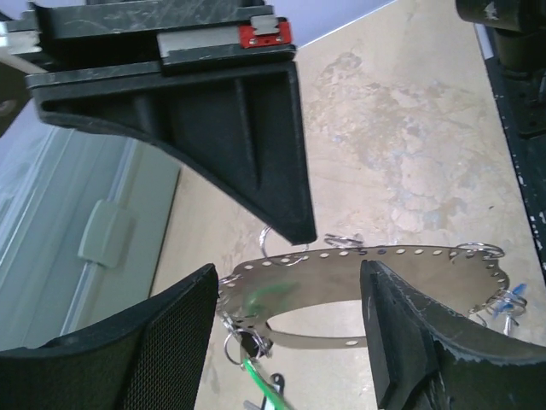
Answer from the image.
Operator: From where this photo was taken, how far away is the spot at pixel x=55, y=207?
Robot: About 53.7 centimetres.
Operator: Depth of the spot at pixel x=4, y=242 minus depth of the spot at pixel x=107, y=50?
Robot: About 34.7 centimetres.
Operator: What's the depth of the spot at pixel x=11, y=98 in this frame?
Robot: About 17.9 centimetres.
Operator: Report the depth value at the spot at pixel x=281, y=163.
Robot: About 16.6 centimetres.
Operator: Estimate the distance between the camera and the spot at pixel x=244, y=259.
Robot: About 52.4 centimetres.
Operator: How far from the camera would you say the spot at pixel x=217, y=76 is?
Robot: About 14.6 centimetres.
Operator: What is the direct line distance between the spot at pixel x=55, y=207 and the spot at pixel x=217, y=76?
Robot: About 48.2 centimetres.
